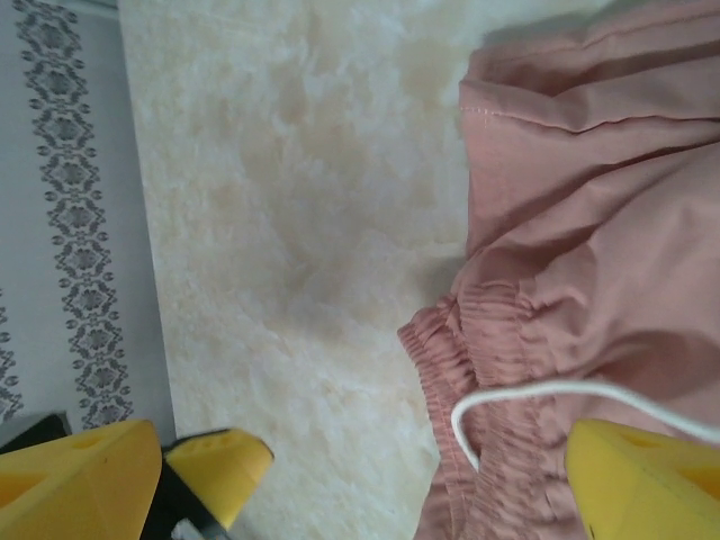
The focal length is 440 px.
- Is the white drawstring at (540, 389) less than 50 cm out from the lens?
- Yes.
- So how far away from us is the patterned wall at (68, 169) in this picture?
- 60 cm.
- Report the point-to-point distance between the spot at pixel (632, 329) and the white drawstring at (540, 389).
- 5 cm.
